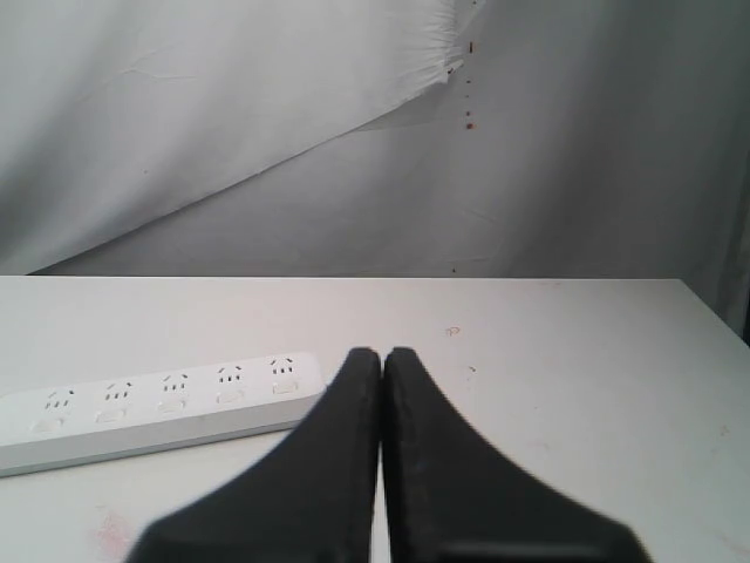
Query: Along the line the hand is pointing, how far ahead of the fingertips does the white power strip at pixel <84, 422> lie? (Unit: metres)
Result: Approximately 0.240m.
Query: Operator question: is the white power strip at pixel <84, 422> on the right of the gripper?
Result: No.
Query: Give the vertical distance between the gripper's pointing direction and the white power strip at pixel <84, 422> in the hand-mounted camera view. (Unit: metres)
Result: Down: 0.174m.
